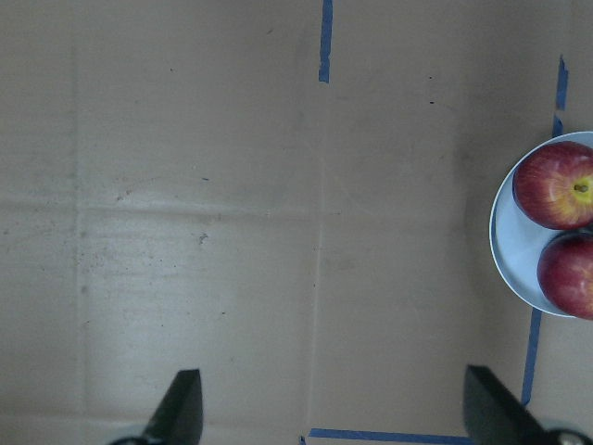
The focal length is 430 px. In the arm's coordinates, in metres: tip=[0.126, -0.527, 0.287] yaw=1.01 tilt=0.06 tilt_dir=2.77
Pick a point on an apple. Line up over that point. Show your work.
Apple: at (552, 180)
Spot straight below the gripper: (315, 266)
Gap right in the picture ≈ 0.201 m
Gap up in the picture ≈ 0.081 m
Picture right, in the arm's axes = (cos(yaw), sin(yaw)) = (cos(1.01), sin(1.01)) = (0.532, 0.847)
Picture up, in the arm's axes = (-sin(yaw), cos(yaw)) = (-0.847, 0.532)
Move = gap right · picture right + gap up · picture up = 0.201 · (0.532, 0.847) + 0.081 · (-0.847, 0.532) = (0.038, 0.213) m
Target = tip + move = (0.126, -0.527) + (0.038, 0.213) = (0.164, -0.314) m
Length of the move = √(0.038² + 0.213²) = 0.216 m
Already lined up (within 0.02 m)? 0.216 ≥ 0.02, so no
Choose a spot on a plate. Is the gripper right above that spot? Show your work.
Plate: at (520, 240)
Spot straight below the gripper: (315, 266)
Gap right in the picture ≈ 0.206 m
Gap up in the picture ≈ 0.024 m
Picture right, in the arm's axes = (cos(yaw), sin(yaw)) = (cos(1.01), sin(1.01)) = (0.532, 0.847)
Picture up, in the arm's axes = (-sin(yaw), cos(yaw)) = (-0.847, 0.532)
Move = gap right · picture right + gap up · picture up = 0.206 · (0.532, 0.847) + 0.024 · (-0.847, 0.532) = (0.089, 0.187) m
Target = tip + move = (0.126, -0.527) + (0.089, 0.187) = (0.215, -0.340) m
Length of the move = √(0.089² + 0.187²) = 0.207 m
Lined up (within 0.02 m)? 0.207 ≥ 0.02, so no
